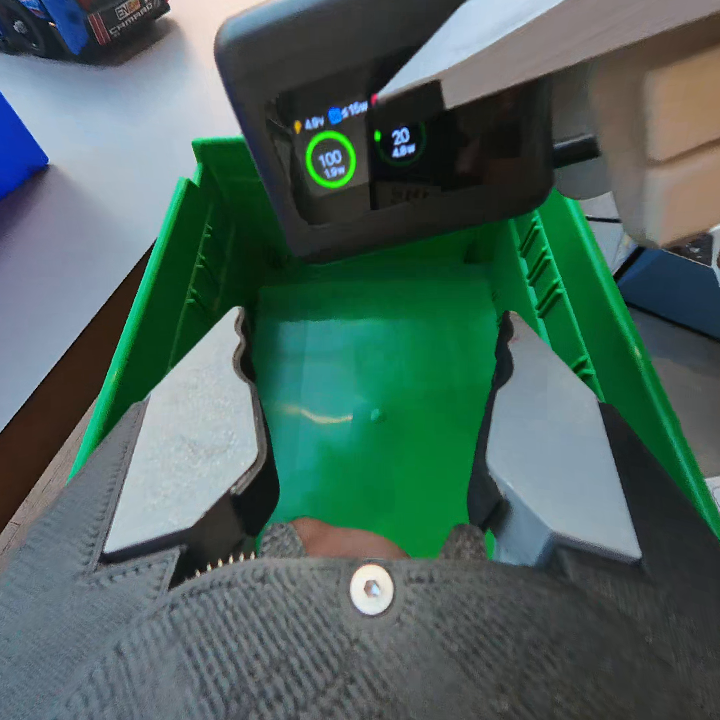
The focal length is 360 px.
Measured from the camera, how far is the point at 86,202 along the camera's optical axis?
0.23 meters

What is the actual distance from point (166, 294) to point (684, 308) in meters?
0.33

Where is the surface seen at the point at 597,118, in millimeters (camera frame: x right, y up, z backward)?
(49, 49, -68)

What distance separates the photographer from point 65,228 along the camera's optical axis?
22.1 cm

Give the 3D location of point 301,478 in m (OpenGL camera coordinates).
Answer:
(-0.034, -0.071, -0.221)

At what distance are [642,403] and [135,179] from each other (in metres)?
0.31

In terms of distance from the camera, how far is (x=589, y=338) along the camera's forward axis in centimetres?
16.4

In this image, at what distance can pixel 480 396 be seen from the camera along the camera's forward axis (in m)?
0.24

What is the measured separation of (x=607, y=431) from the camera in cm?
7.7

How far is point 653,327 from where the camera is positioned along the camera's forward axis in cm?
25.4

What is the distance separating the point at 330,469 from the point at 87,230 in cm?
20.4

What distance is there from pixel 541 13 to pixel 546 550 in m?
0.09

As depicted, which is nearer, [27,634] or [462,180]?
[27,634]

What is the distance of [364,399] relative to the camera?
0.788 feet

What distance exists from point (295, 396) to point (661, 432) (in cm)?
19.1

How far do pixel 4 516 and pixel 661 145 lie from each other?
10.53 inches

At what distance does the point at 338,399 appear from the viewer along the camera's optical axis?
241mm

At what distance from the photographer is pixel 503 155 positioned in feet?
0.26

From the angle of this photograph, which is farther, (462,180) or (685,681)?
(462,180)

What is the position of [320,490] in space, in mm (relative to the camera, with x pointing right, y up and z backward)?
(-22, -77, -217)
